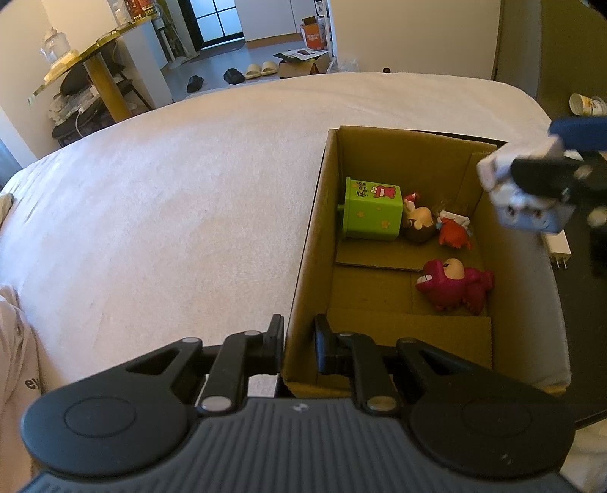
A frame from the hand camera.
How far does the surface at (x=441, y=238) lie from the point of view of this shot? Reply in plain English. The depth is 22.2 cm.
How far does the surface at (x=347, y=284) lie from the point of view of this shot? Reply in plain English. The depth is 23.0 cm.
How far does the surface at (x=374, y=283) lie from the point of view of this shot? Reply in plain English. The depth is 22.6 cm.
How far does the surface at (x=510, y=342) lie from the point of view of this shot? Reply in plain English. The depth is 14.6 cm.
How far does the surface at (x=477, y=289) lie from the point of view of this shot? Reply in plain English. The depth is 18.7 cm.
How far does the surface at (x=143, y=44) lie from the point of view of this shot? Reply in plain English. The depth is 114.5 cm.
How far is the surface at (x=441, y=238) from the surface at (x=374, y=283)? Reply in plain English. About 7.2 cm apart.
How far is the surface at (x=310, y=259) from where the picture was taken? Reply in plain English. 14.2 cm from the camera.
